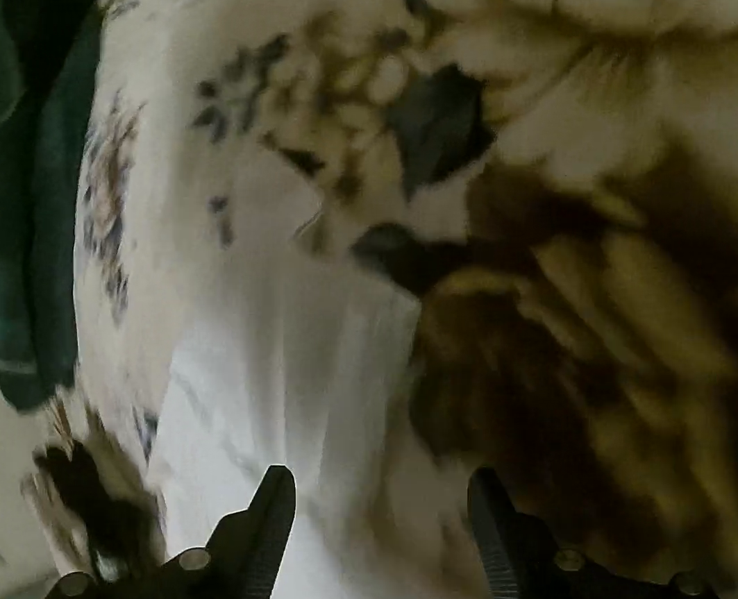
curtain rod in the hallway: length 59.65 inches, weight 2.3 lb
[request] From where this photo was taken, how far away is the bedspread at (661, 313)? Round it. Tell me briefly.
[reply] Roughly 9 centimetres from the viewpoint.
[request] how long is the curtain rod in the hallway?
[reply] 59.65 inches
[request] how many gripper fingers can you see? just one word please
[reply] two
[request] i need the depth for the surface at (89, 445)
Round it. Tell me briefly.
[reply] Around 47 centimetres.
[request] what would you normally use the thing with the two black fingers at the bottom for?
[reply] it's normally used for grabbing and holding things.
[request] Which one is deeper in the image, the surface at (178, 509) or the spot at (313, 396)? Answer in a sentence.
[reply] The surface at (178, 509) is the more distant one.
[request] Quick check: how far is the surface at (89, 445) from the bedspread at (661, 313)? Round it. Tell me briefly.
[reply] Somewhere around 62 centimetres.
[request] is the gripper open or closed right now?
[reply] it's open, with a clear gap between its fingers.
